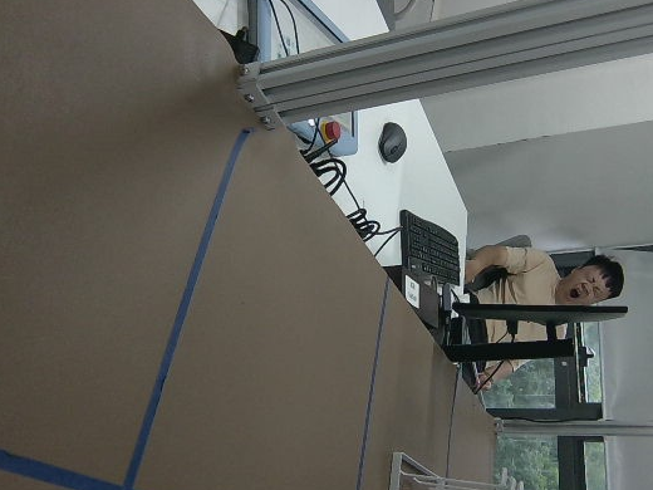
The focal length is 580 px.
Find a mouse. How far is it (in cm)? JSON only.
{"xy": [393, 137], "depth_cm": 123.7}
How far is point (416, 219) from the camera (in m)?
1.361
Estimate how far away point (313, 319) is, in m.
0.684
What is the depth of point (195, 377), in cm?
48.7
